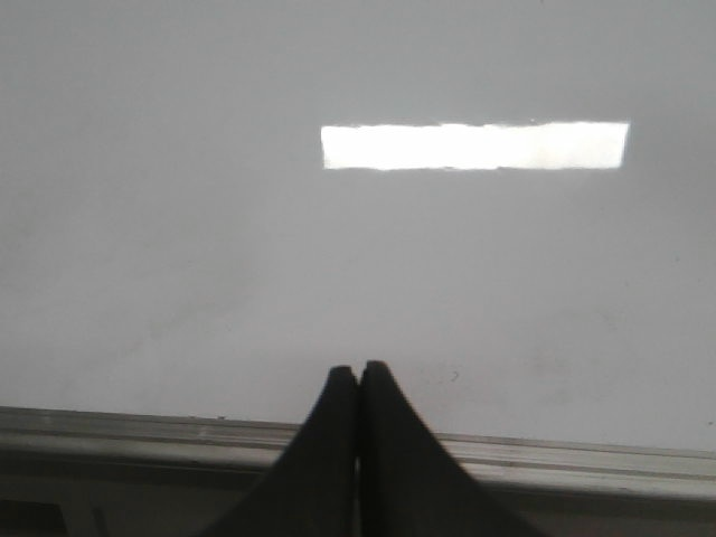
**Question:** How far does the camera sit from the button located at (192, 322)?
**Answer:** I can't find the button in this picture.

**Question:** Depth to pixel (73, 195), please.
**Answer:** Approx. 29 cm

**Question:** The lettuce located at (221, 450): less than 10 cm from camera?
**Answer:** No lettuce in view, so I can't say.

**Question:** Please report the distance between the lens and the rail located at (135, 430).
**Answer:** Approx. 25 cm

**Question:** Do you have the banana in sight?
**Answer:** No

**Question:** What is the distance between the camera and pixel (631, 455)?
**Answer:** Approx. 23 cm

